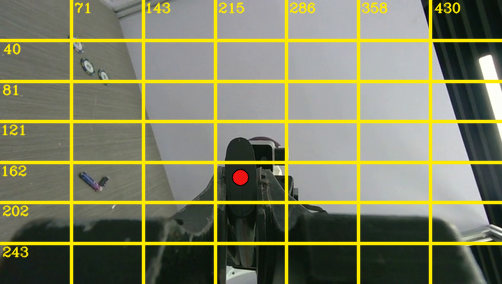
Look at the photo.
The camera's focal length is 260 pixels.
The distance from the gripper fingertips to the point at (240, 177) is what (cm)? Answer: 3.3 cm
